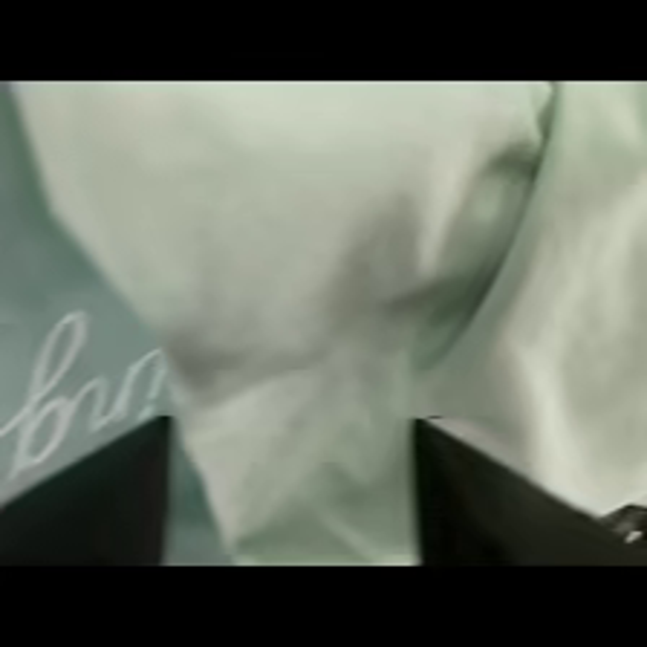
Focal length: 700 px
**Find the distance between the surface at 137,316 and the camera. Tell me briefly.**
7.7 inches, roughly.

**How far away from the viewer does the surface at 114,411 sit? Tell me briefly.**
About 7.9 inches.

**The surface at 53,353 from the surface at 114,411, distance? Tell me briefly.**
~1.0 inches

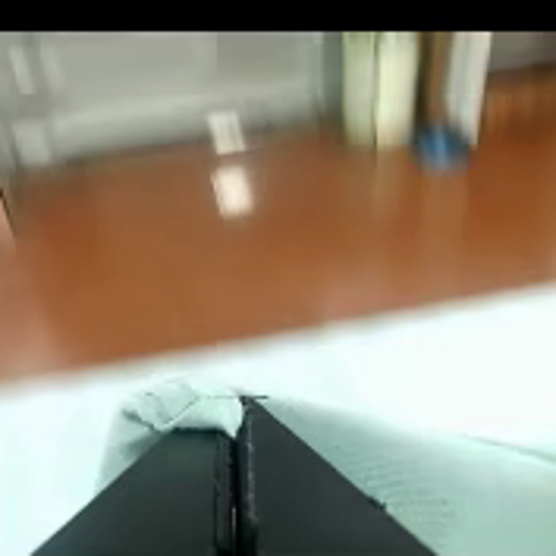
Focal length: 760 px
**Find the distance between the surface at 208,299 and the camera. Tell me briefly.**
40.7 inches, roughly.

**How far away from the viewer does the surface at 409,413 sit? Tell me briefly.**
About 33.9 inches.

**The surface at 409,413 from the surface at 117,347, distance? Tell me briefly.**
~14.8 inches

